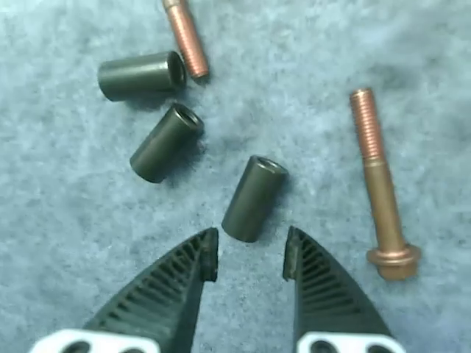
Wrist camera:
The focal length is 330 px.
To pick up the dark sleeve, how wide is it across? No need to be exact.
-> 0.02m
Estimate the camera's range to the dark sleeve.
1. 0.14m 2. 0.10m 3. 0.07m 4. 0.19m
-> 1. 0.14m
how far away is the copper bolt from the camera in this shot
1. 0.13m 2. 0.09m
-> 1. 0.13m
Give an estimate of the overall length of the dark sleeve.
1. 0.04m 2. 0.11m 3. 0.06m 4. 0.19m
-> 1. 0.04m
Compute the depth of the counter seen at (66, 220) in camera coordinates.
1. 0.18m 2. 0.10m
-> 1. 0.18m
